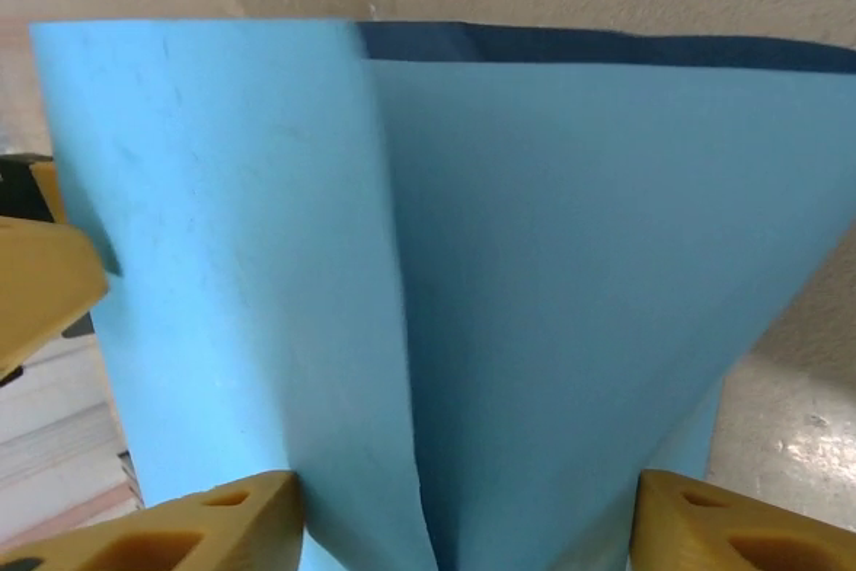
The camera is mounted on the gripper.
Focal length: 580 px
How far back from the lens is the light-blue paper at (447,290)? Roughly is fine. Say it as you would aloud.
Three inches.

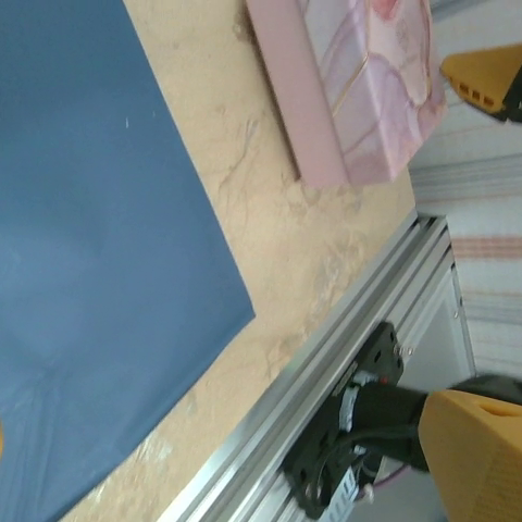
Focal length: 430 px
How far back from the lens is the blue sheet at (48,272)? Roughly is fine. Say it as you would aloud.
Eight inches.

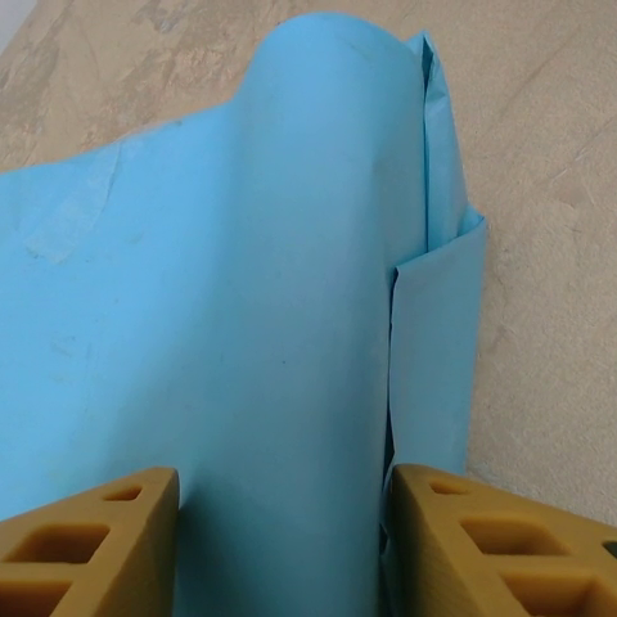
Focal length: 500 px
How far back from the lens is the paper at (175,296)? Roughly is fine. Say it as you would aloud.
Four inches.

